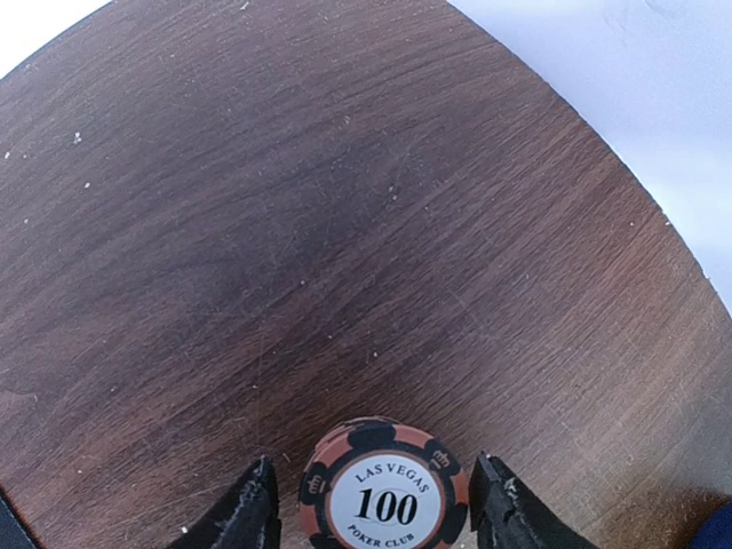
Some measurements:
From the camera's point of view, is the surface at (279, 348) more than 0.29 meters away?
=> no
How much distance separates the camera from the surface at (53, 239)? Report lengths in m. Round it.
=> 0.13 meters
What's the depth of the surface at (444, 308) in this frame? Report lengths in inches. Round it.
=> 5 inches
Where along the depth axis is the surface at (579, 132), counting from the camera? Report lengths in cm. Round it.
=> 17 centimeters
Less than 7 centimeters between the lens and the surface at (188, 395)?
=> no
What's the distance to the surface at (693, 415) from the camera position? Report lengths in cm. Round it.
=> 12 centimeters
